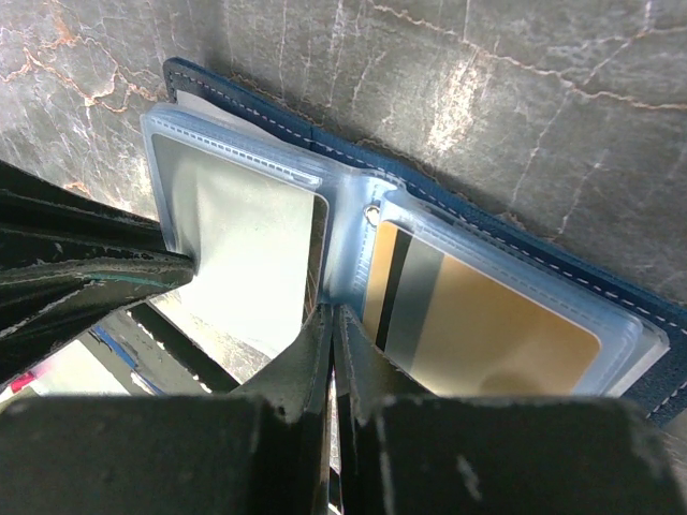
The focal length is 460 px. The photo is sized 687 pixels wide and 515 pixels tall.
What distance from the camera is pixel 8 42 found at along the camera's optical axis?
8.74 inches

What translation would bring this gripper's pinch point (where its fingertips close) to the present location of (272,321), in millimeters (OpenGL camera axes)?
(-22, -5, -12)

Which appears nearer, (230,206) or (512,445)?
(512,445)

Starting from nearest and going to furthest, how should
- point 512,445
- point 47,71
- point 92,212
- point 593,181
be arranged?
1. point 512,445
2. point 593,181
3. point 92,212
4. point 47,71

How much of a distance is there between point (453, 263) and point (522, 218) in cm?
1.8

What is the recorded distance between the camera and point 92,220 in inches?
5.24

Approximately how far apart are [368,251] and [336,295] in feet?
0.073

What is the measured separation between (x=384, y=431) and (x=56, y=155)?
27.9 centimetres

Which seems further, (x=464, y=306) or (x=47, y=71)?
(x=47, y=71)

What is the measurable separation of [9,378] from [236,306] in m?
0.071

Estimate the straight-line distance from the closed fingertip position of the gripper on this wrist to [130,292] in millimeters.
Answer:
68

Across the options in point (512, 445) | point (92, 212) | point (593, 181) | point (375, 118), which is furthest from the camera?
point (92, 212)

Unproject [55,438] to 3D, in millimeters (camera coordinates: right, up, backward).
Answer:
(-20, -13, -32)

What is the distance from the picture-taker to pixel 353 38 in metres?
0.106

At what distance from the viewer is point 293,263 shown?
0.451ft

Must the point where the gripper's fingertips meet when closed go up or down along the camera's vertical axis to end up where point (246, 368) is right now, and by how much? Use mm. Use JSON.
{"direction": "down", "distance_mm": 36}

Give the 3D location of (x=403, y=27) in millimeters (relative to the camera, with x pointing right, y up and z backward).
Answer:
(13, 49, -98)

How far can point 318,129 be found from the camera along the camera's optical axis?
0.123 metres

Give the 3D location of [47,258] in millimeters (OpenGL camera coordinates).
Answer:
(-74, 0, -115)

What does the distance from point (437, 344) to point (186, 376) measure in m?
0.209

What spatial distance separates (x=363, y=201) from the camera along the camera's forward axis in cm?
11.7

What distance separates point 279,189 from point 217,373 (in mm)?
171

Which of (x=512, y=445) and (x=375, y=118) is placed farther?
(x=375, y=118)

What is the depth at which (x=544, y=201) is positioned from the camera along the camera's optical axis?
0.097m

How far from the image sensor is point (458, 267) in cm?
10.3

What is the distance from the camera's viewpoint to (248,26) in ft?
0.407

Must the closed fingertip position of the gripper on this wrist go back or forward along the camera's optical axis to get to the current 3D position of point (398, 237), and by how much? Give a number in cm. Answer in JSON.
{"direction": "back", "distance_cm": 4.0}
